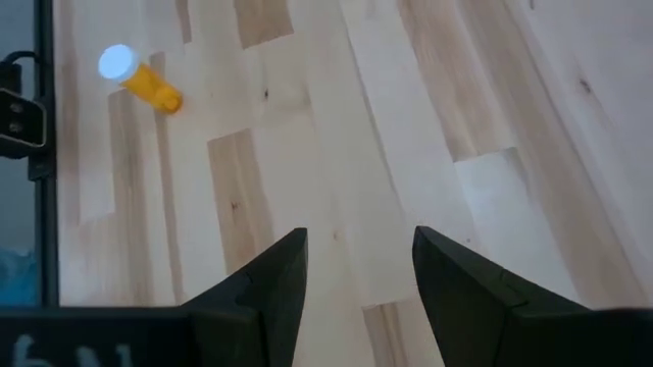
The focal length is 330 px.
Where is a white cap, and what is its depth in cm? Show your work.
Position in the image: (118, 61)
Edge pixels: (104, 77), (131, 50)
Apparent size = sqrt((131 - 104)**2 + (77 - 50)**2) = 38 px
Actual size ~ 2.6 cm
Distance = focal length * actual size / apparent size = 330 * 2.6 / 38 = 22.6 cm
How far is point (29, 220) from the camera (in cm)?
27.9
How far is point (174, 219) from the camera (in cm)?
25.6
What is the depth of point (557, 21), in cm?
24.1
